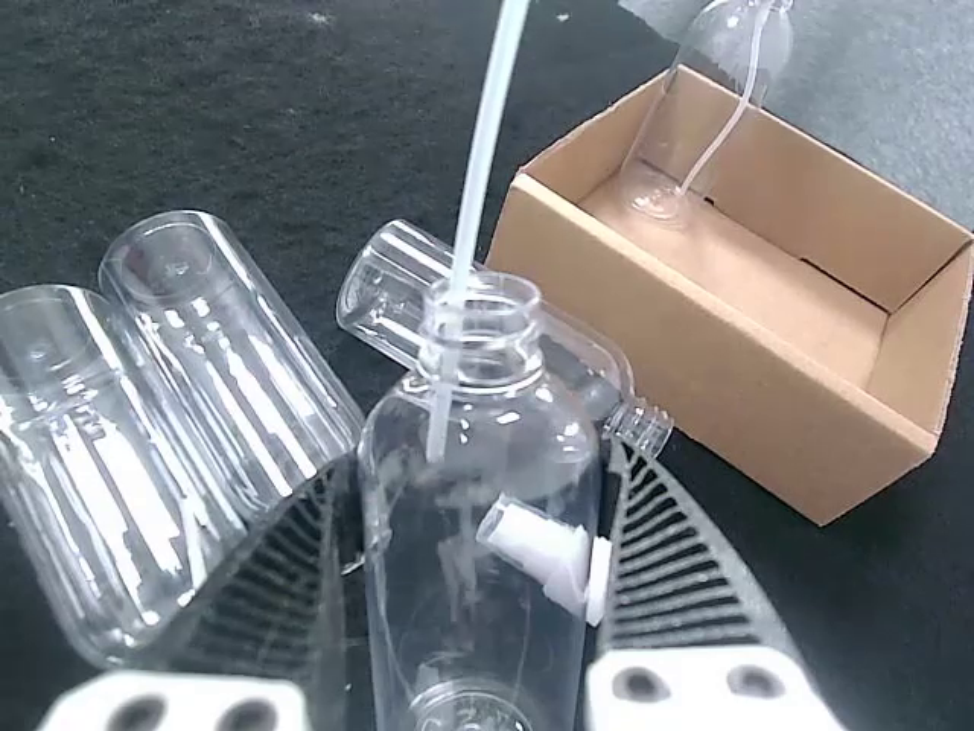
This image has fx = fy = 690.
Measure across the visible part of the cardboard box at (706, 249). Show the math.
Actual span ≈ 16.0 cm
Edge pixels: (555, 145), (943, 413)
Apparent span = sqrt((943 - 555)^2 + (413 - 145)^2) = 472 px
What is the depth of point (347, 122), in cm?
30.1
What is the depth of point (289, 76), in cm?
30.9
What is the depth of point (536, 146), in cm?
32.8
